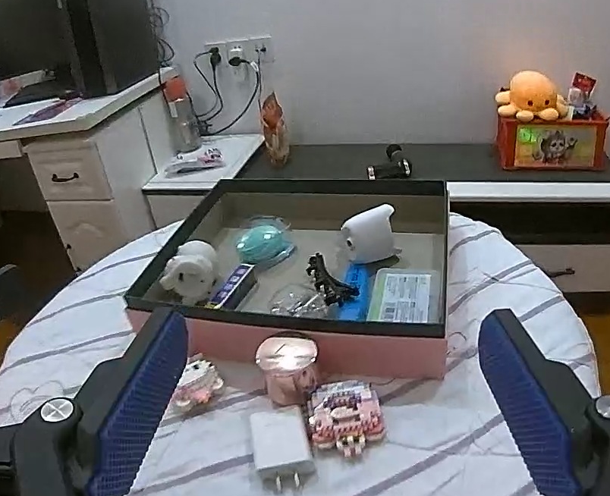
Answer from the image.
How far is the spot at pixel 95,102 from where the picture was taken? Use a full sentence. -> From the viewpoint of this photo, the spot at pixel 95,102 is 1.28 m away.
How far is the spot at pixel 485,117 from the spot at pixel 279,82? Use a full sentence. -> The spot at pixel 279,82 lies at a distance from the spot at pixel 485,117 of about 0.70 m.
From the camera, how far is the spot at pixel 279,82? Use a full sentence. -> The spot at pixel 279,82 appears at a camera distance of 1.52 m.
